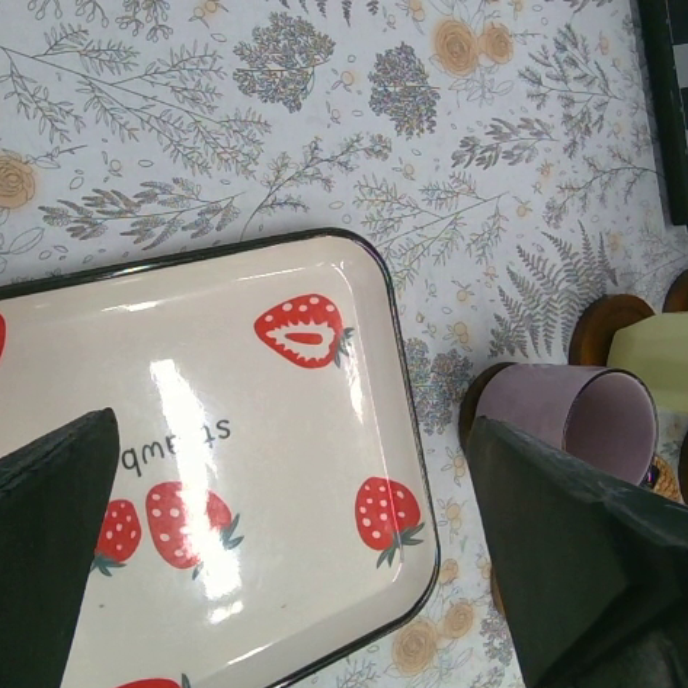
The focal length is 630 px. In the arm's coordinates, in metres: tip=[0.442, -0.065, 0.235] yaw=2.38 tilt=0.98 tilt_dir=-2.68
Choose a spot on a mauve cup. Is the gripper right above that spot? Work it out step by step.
Mauve cup: pixel (601, 403)
Where the gripper would land: (118, 396)
Error right in the picture: about 0.309 m
Error up in the picture: about -0.007 m
Picture right, in the arm's axes = (cos(yaw), sin(yaw)) = (cos(2.38), sin(2.38)) = (-0.724, 0.690)
Picture up, in the arm's axes = (-sin(yaw), cos(yaw)) = (-0.690, -0.724)
Move = error right * picture right + error up * picture up = 0.309 * (-0.724, 0.690) + (-0.007) * (-0.690, -0.724) = (-0.219, 0.218) m
New position = tip + move = (0.442, -0.065) + (-0.219, 0.218) = (0.223, 0.153) m
Distance to move = sqrt((-0.219)^2 + 0.218^2) = 0.309 m
Lined up (within 0.02 m)? 0.309 >= 0.02, so no
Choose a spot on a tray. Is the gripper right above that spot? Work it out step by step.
Tray: pixel (233, 342)
Where the gripper would land: (118, 396)
Error right in the picture: about 0.066 m
Error up in the picture: about 0.031 m
Picture right, in the arm's axes = (cos(yaw), sin(yaw)) = (cos(2.38), sin(2.38)) = (-0.724, 0.690)
Picture up, in the arm's axes = (-sin(yaw), cos(yaw)) = (-0.690, -0.724)
Move = error right * picture right + error up * picture up = 0.066 * (-0.724, 0.690) + 0.031 * (-0.690, -0.724) = (-0.069, 0.023) m
New position = tip + move = (0.442, -0.065) + (-0.069, 0.023) = (0.373, -0.042) m
Distance to move = sqrt((-0.069)^2 + 0.023^2) = 0.073 m
Lined up (within 0.02 m)? 0.073 >= 0.02, so no
